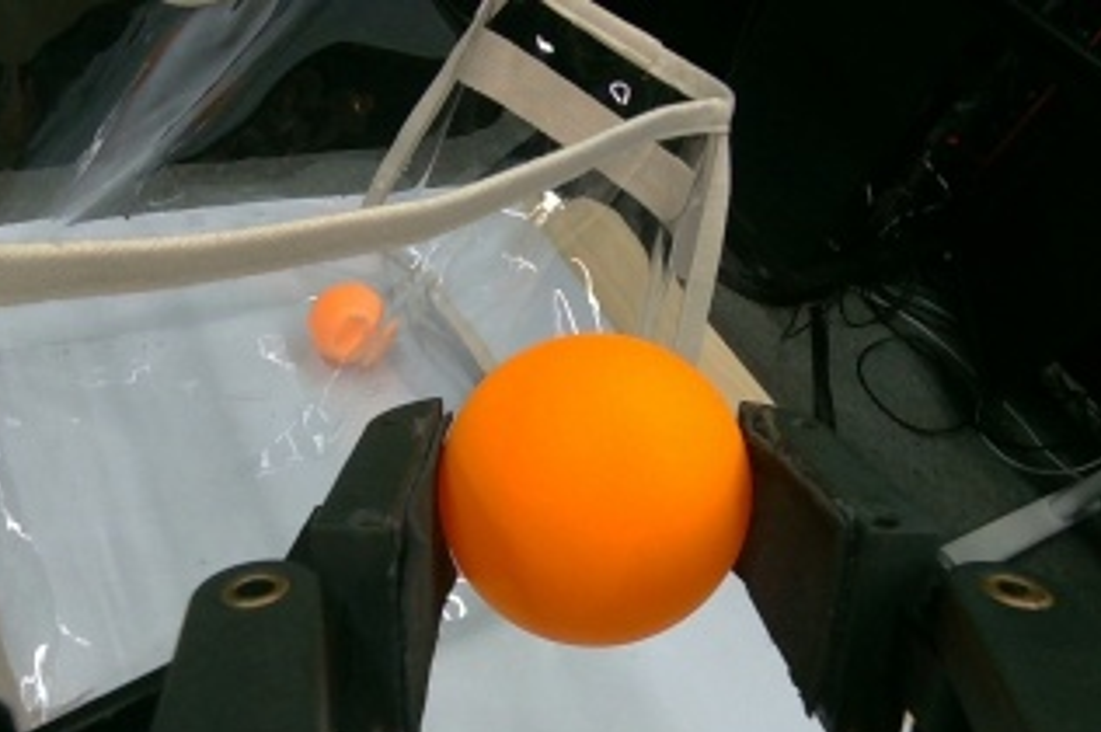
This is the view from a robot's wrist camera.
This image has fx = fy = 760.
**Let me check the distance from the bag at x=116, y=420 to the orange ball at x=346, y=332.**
About 11.1 centimetres, straight-line.

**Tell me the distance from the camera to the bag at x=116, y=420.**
Approximately 33.7 centimetres.

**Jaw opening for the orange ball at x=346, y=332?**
Approximately 3.5 centimetres.

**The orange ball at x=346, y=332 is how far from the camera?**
It's about 37.9 centimetres away.

